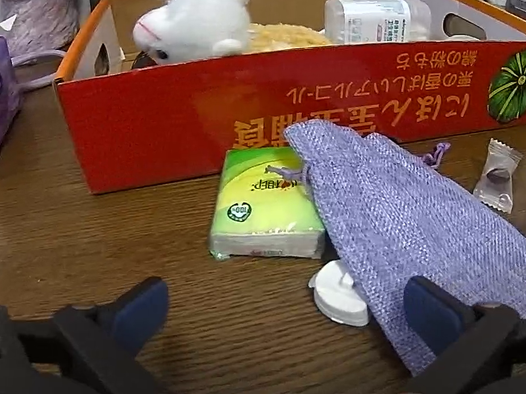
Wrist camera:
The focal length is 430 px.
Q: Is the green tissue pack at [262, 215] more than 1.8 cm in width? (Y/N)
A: Y
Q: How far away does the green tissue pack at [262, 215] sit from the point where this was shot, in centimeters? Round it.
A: 19 cm
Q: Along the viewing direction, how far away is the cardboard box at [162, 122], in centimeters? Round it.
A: 21 cm
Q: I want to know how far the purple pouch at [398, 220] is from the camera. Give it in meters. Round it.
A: 0.19 m
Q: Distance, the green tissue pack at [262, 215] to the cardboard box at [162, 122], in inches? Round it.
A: 3 in
